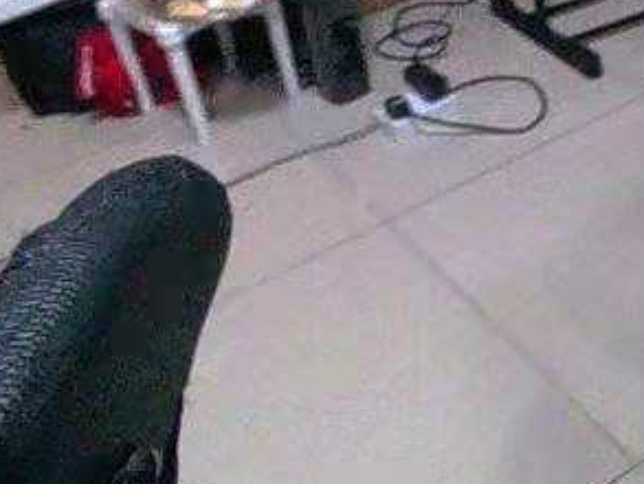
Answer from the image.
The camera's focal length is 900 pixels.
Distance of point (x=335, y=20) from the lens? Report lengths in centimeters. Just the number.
157

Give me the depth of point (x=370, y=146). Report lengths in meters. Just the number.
1.52

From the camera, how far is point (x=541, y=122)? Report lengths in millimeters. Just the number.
1472

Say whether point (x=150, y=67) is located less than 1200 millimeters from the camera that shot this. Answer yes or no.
no

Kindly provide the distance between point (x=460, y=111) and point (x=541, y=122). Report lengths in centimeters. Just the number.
15

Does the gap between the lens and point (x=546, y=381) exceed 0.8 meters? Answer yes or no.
yes

